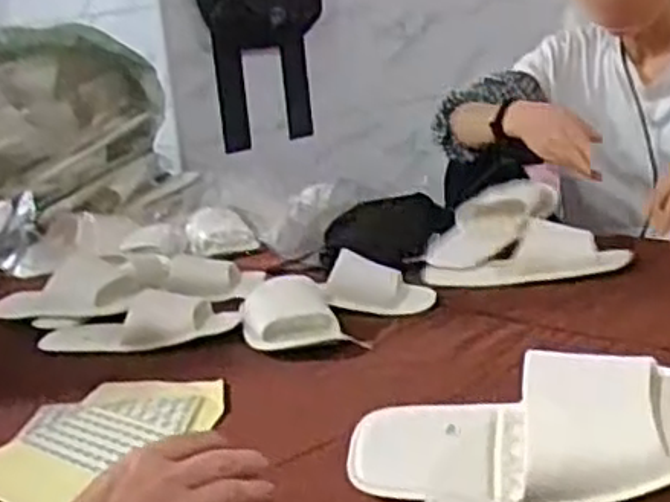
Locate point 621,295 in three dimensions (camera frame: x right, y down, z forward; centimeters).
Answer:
(30.6, 4.7, 103.9)

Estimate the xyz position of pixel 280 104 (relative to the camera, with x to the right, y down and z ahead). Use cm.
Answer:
(-15.6, -41.6, 272.2)

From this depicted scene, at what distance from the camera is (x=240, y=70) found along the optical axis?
2.57m

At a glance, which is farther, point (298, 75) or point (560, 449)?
point (298, 75)

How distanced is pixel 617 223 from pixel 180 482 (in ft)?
3.67

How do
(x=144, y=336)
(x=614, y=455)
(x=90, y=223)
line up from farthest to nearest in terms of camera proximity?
1. (x=90, y=223)
2. (x=144, y=336)
3. (x=614, y=455)

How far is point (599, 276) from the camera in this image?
1.11 metres

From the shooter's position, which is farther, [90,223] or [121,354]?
[90,223]

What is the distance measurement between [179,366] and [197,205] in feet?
1.71

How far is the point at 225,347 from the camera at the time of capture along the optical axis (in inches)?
39.46

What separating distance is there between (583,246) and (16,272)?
75.9 cm

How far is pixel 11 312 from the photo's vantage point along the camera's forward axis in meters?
1.08

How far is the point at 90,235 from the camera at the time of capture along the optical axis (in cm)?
136.2

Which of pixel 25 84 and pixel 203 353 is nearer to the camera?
pixel 203 353

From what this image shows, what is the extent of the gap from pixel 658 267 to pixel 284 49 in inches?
69.78

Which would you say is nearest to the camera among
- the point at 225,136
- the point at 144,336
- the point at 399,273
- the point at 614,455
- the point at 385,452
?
the point at 614,455

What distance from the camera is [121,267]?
1.12m

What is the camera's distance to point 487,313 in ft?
3.41

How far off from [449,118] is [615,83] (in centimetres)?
27.7

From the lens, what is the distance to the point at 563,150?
127.2 cm

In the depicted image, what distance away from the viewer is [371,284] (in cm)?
109.0

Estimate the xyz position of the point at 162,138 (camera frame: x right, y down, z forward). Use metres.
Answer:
(-0.403, -0.264, 2.224)

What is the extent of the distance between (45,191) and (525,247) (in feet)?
2.32
